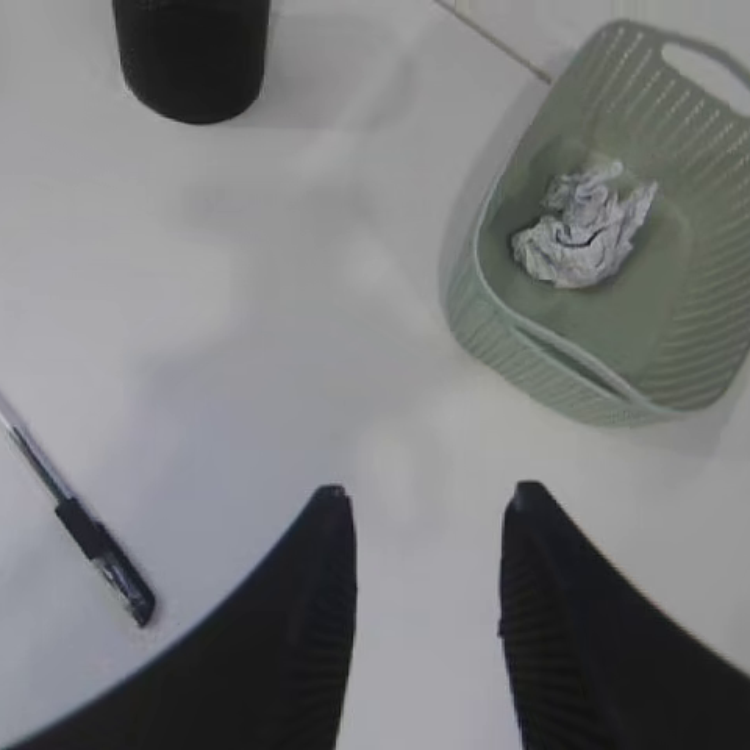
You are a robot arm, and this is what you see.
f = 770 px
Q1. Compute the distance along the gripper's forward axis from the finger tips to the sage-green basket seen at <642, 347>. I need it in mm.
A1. about 325 millimeters

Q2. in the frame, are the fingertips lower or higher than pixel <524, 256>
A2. lower

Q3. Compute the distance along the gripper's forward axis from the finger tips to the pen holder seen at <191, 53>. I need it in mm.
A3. about 316 millimeters

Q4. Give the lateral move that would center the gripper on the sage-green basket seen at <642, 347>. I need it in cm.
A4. right 13.9 centimeters

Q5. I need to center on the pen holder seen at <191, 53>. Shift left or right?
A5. left

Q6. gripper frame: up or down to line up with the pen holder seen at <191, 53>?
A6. up

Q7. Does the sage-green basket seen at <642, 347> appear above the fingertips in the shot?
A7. yes

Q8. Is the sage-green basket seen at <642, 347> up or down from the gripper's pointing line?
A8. down

